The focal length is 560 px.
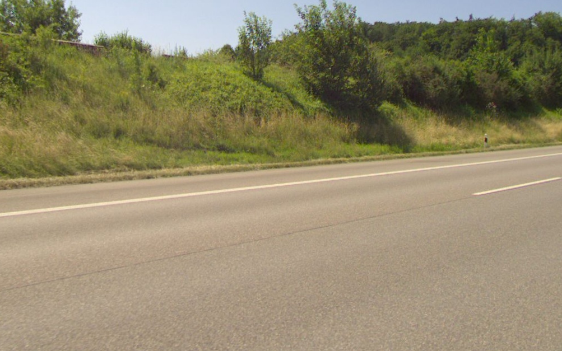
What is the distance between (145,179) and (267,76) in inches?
712

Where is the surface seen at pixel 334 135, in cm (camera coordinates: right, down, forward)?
(254, -191, 2824)

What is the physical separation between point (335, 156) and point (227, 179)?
11.6 metres

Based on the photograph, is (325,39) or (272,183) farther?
(325,39)

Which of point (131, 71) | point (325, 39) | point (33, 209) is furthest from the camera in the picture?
point (325, 39)

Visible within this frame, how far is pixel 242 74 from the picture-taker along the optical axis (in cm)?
2898

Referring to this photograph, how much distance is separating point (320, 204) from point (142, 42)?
64.2 feet

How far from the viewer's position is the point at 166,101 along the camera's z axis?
74.9 ft

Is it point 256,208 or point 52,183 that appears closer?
point 256,208

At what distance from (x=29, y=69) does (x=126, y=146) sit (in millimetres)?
4858

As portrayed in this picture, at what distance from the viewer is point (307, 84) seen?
3229 cm

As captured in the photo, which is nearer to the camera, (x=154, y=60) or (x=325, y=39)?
(x=154, y=60)

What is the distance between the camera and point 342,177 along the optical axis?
1577 centimetres

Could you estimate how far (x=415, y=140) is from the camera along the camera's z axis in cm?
3354

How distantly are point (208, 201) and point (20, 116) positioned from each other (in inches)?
391

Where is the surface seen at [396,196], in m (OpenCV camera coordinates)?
(2.28, 0.38, 11.98)

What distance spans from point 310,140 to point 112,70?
977 centimetres

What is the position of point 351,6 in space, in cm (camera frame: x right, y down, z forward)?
(388, -915, 3165)

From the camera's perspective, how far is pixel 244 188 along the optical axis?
12.6 metres

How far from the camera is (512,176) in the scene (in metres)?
16.8

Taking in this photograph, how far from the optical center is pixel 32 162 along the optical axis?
14771 millimetres

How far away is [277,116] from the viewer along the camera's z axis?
2665cm

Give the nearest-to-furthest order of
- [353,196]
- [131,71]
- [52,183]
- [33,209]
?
[33,209]
[353,196]
[52,183]
[131,71]
